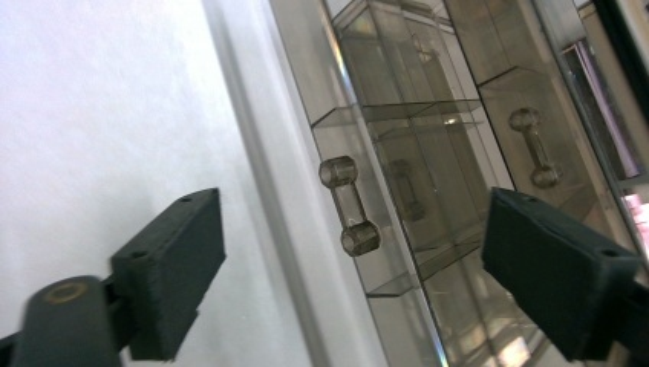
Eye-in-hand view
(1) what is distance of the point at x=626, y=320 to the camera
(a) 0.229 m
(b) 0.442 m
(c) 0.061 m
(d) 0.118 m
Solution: c
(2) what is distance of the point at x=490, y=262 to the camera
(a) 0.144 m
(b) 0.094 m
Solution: b
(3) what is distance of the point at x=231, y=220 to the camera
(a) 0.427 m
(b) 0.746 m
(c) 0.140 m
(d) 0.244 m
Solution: c
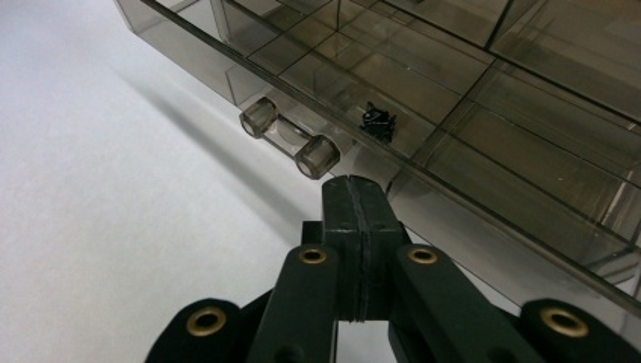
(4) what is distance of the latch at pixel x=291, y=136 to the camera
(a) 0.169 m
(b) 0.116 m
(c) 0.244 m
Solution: b
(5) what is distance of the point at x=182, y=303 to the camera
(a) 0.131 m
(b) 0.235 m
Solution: a
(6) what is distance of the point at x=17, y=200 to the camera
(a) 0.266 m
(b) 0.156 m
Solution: b
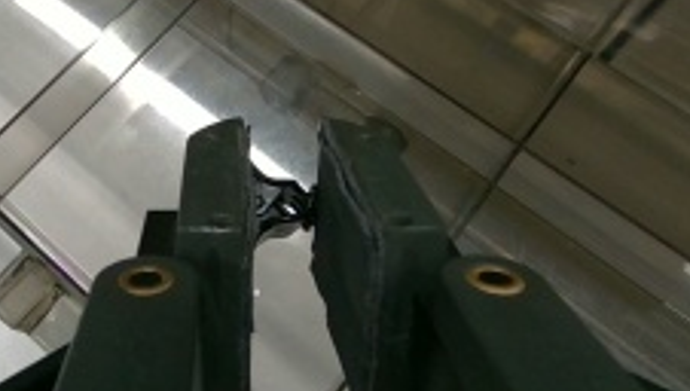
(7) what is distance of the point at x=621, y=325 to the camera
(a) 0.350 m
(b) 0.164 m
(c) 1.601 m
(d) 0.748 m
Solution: b
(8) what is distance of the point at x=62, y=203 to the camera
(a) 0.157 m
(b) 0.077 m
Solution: a
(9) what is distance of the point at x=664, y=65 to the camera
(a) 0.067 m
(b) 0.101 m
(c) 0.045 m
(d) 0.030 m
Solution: b
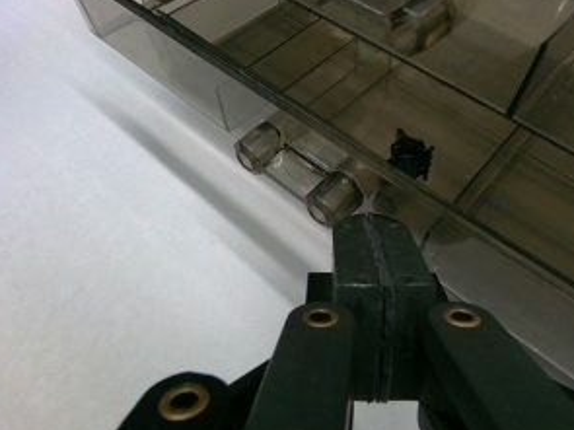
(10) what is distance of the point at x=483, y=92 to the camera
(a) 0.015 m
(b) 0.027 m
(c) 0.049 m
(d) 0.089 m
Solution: d
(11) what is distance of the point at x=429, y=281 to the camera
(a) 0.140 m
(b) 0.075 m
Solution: b
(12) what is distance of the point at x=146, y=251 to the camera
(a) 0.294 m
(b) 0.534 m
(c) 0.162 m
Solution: c
